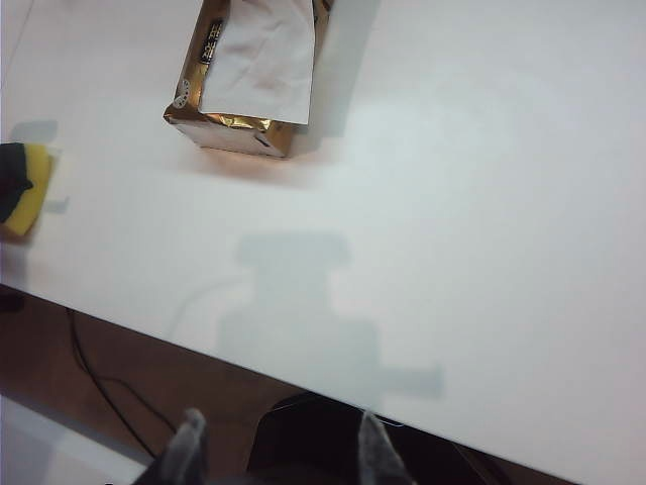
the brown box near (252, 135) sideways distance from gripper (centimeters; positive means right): -5.7
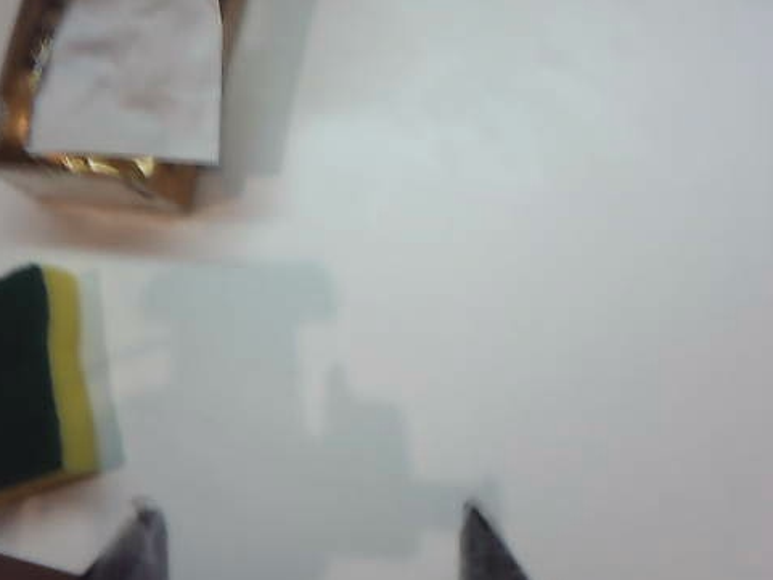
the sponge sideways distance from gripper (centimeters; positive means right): -16.7
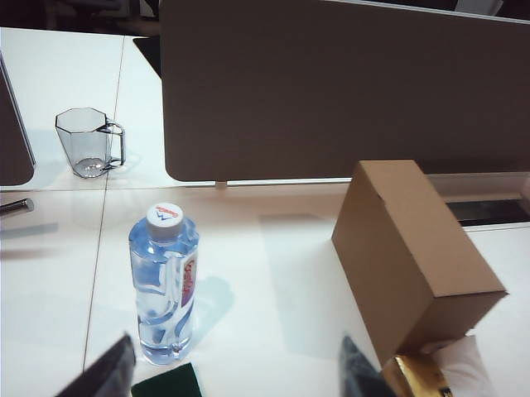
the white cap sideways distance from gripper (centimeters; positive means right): -8.7
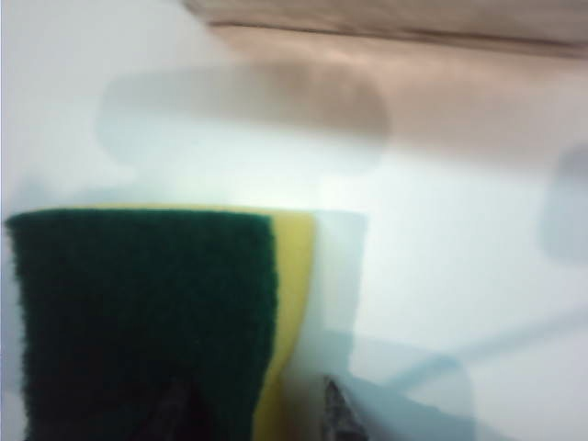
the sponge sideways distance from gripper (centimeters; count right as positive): -3.0
